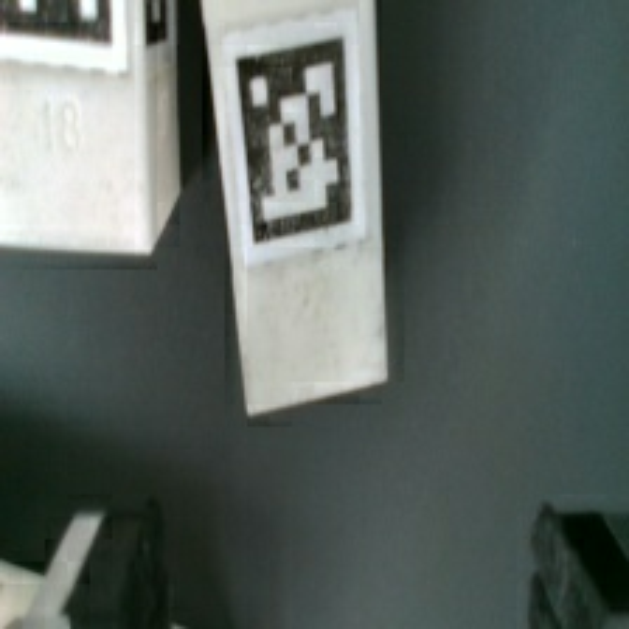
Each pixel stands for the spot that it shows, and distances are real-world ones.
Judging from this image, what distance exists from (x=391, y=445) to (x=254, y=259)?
6.8 centimetres

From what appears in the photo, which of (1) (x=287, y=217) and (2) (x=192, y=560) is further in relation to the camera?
(2) (x=192, y=560)

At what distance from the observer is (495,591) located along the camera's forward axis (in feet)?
0.489

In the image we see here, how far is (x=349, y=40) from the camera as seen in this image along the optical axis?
76 mm

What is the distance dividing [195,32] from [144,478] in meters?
0.072

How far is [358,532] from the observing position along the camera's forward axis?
0.140m

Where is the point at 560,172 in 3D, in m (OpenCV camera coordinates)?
(0.065, -0.021, 0.121)

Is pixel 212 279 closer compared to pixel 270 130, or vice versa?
pixel 270 130

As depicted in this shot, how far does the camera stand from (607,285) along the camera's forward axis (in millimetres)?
129

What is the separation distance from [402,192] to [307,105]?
4.7 centimetres

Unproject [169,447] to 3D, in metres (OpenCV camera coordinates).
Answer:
(-0.043, 0.022, 0.128)

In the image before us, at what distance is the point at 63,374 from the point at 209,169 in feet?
0.168

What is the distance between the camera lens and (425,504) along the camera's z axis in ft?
0.457

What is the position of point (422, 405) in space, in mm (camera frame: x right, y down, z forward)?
(31, 16, 132)

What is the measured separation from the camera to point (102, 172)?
77mm

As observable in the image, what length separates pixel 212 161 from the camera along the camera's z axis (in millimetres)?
111

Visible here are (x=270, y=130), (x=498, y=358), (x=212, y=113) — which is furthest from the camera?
(x=498, y=358)

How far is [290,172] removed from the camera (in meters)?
0.080

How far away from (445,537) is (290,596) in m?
0.051

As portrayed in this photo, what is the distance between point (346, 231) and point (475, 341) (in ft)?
0.206

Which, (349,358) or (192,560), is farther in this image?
(192,560)

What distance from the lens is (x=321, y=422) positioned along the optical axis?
0.130 metres

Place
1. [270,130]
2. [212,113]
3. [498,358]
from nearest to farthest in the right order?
[270,130], [212,113], [498,358]
